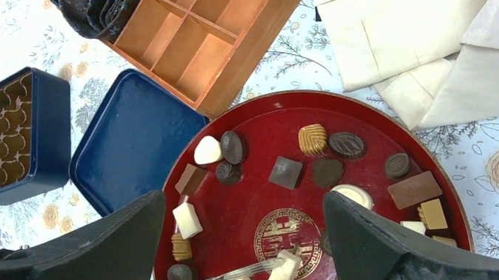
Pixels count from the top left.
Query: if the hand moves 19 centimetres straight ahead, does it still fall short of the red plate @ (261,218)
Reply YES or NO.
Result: NO.
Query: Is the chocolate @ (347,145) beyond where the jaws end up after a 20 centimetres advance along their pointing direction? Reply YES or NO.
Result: NO.
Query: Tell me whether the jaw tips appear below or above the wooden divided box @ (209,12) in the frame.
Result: Below.
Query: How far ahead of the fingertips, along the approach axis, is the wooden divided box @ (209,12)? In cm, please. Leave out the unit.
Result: 30.5
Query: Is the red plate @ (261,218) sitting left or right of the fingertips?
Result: right
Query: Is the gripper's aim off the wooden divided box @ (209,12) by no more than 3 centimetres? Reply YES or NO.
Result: NO.
